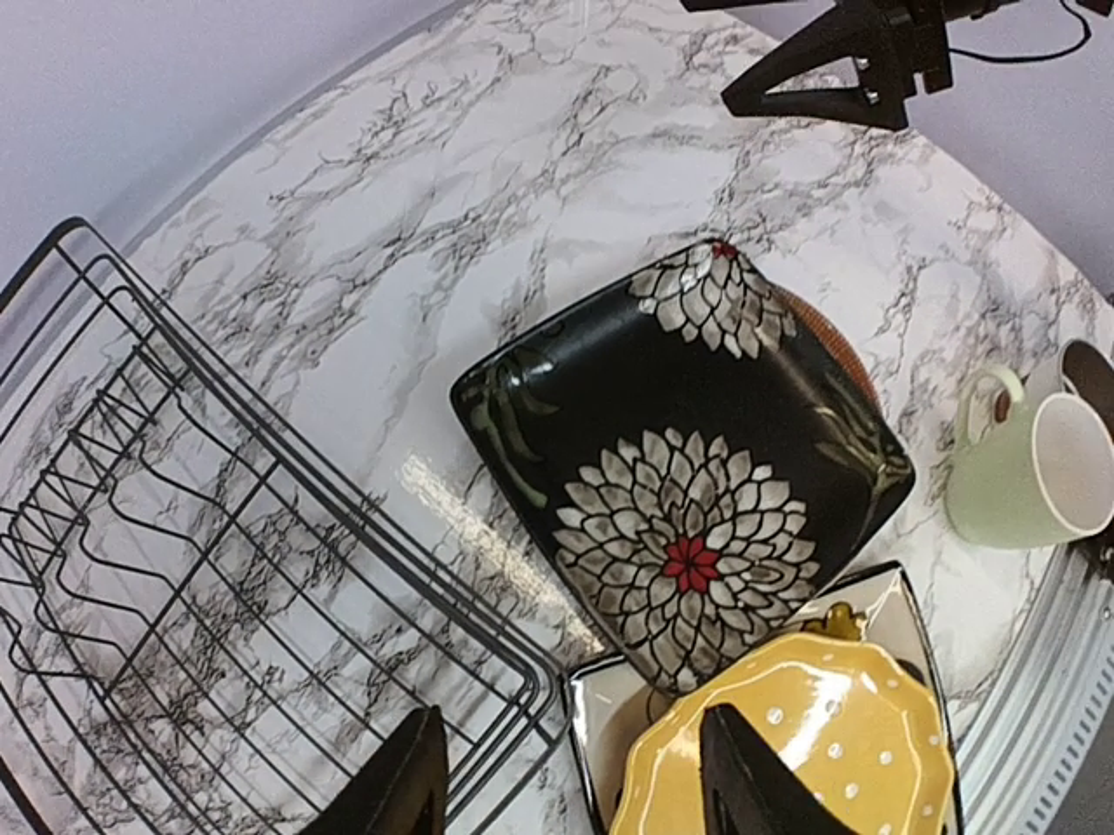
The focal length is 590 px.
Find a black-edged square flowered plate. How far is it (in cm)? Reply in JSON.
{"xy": [674, 435], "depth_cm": 30.4}
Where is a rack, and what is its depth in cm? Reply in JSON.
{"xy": [227, 621], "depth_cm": 30.2}
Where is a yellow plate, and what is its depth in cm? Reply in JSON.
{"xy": [848, 721], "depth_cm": 26.9}
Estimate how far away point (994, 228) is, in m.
0.41
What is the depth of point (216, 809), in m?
0.26
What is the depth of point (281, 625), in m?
0.30
